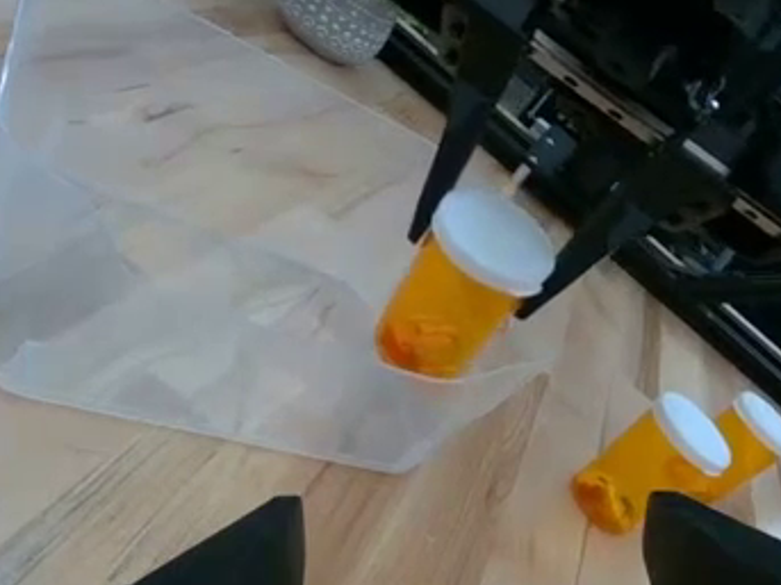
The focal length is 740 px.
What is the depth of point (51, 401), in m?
0.23
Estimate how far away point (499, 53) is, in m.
0.24
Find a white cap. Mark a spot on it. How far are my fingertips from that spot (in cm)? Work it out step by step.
Where the fingertips would meet: pixel (483, 527), depth ~ 11.0 cm
White cap: pixel (492, 240), depth ~ 25.1 cm
Ahead = object depth - fingertip depth = 25.1 - 11.0 = 14.1 cm
Right of the fingertips ~ 1.6 cm
Down from the fingertips ~ -7.3 cm
Distance = sqrt(ahead**2 + right**2 + down**2) = sqrt(14.1**2 + 1.6**2 + (-7.3)**2) = 16.0 cm
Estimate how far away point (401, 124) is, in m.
0.60
